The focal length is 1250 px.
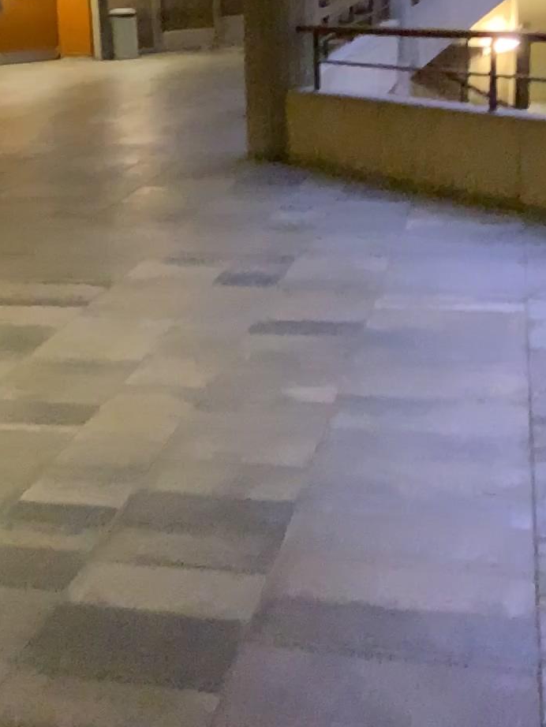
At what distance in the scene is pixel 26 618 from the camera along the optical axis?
9.21 ft

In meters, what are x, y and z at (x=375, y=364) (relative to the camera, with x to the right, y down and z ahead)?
(0.36, 0.00, 4.47)

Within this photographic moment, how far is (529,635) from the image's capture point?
9.03ft

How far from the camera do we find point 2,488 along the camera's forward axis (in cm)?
350

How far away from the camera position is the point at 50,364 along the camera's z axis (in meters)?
4.54

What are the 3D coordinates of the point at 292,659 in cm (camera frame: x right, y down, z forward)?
(4, 62, 266)

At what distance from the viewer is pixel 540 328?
15.7 feet

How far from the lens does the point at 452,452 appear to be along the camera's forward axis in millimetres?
3712

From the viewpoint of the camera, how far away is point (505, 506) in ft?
11.1

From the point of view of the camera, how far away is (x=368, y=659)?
266cm

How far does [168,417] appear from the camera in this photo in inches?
158
